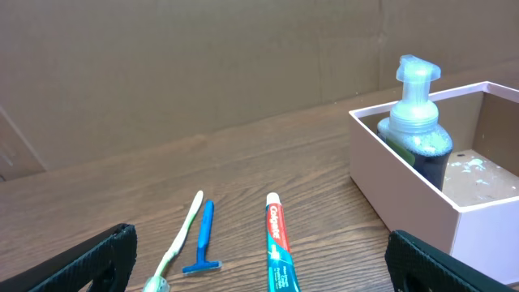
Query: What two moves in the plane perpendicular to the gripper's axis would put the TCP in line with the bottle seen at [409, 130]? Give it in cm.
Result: right 14.5 cm, then down 2.6 cm
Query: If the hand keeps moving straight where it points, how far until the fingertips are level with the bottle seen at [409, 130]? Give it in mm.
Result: 165 mm
